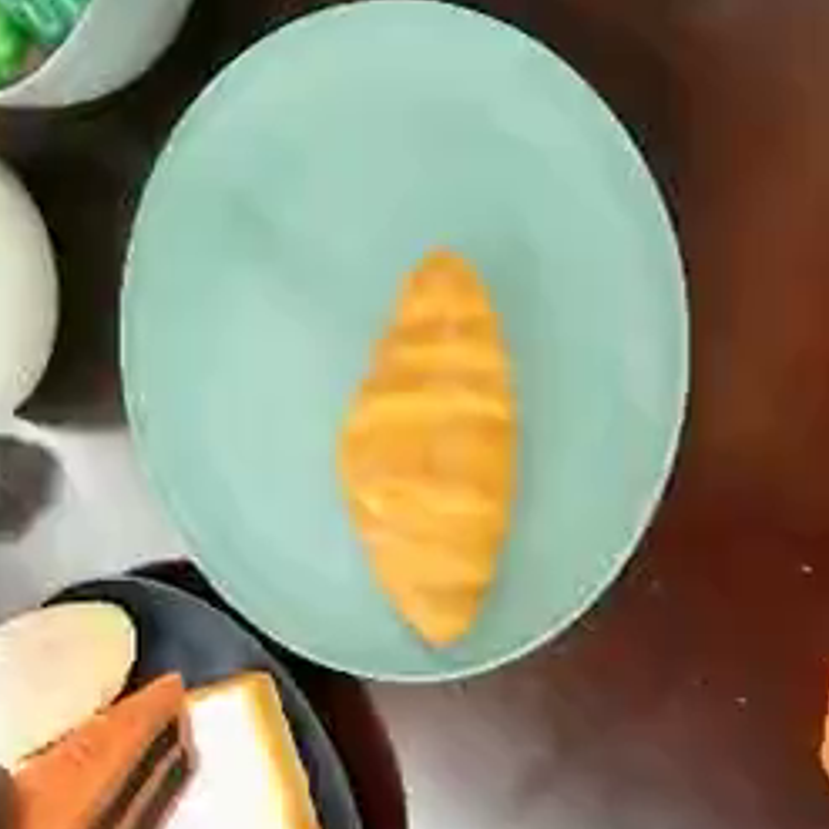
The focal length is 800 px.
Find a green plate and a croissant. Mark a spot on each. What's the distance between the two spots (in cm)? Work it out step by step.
Green plate: pixel (384, 132), depth ≈ 29.5 cm
Croissant: pixel (427, 431), depth ≈ 27.3 cm
Offset in the image plane ≈ 11.5 cm
Depth offset = 29.5 - 27.3 = 2.2 cm
Distance = √(offset in the image plane² + depth offset²) = √(11.5² + 2.2²) = 11.7 cm
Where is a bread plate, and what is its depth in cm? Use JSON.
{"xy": [196, 642], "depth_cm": 38.6}
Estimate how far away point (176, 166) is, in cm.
32.8
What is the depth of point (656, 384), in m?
0.269
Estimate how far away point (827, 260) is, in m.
0.252
